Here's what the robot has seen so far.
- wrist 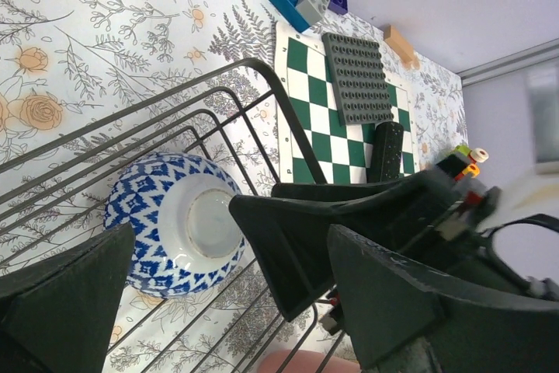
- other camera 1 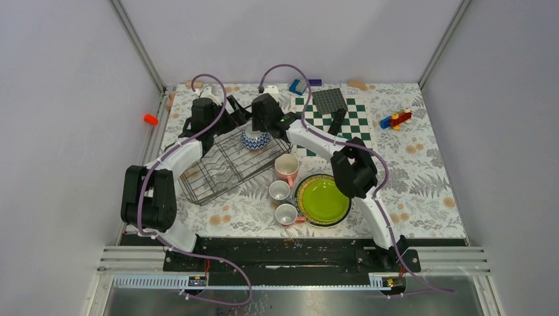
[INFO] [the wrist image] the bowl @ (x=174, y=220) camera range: 8 in
